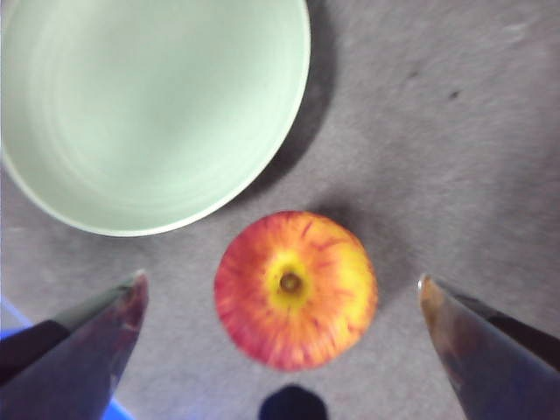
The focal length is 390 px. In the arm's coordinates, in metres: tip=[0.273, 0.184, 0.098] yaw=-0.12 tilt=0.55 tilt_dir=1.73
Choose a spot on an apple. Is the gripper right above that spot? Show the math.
Apple: at (296, 289)
Going straight down, the gripper lands at: (297, 282)
Error right in the picture ≈ -0.001 m
Error up in the picture ≈ -0.003 m
Picture right, in the arm's axes = (cos(yaw), sin(yaw)) = (cos(-0.12), sin(-0.12)) = (0.993, -0.120)
Picture up, in the arm's axes = (-sin(yaw), cos(yaw)) = (0.120, 0.993)
Move = error right × picture right + error up × picture up = -0.001 × (0.993, -0.120) + (-0.003) × (0.120, 0.993) = (-0.001, -0.003) m
Target = tip + move = (0.273, 0.184) + (-0.001, -0.003) = (0.272, 0.181) m
Distance to move = √((-0.001)² + (-0.003)²) = 0.003 m
Lined up (within 0.02 m)? 0.003 < 0.02, so yes
